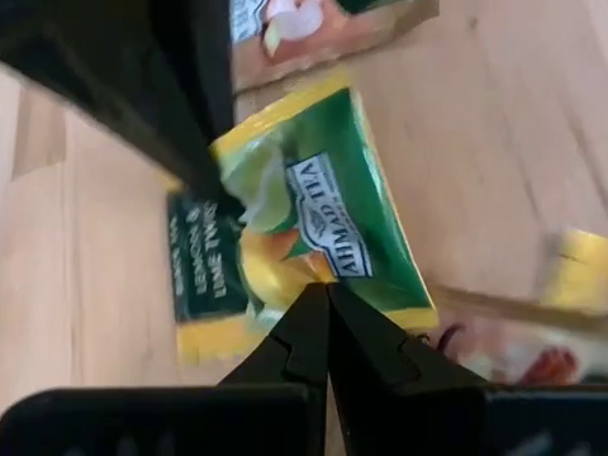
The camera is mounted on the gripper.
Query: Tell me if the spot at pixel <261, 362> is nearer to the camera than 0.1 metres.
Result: yes
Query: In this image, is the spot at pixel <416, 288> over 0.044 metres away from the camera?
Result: yes
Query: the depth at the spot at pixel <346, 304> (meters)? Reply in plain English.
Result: Looking through the camera, the spot at pixel <346, 304> is about 0.090 metres away.
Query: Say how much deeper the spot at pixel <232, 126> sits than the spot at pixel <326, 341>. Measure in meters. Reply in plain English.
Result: The depth of the spot at pixel <232, 126> minus the depth of the spot at pixel <326, 341> comes out to 0.045 metres.
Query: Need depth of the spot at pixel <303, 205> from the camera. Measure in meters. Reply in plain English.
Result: Seen from the camera, the spot at pixel <303, 205> lies at a depth of 0.102 metres.
